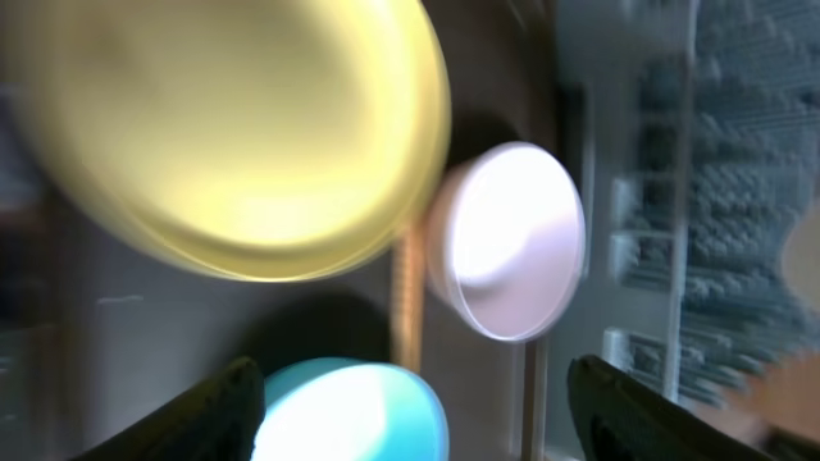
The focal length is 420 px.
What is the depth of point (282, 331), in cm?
22.6
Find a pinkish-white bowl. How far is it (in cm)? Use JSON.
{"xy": [505, 243], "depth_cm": 30.7}
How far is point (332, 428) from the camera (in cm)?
24.5
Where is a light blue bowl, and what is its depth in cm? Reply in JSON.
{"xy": [352, 410], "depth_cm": 25.2}
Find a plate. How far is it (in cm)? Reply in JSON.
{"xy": [231, 128], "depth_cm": 20.2}
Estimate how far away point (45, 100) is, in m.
0.163
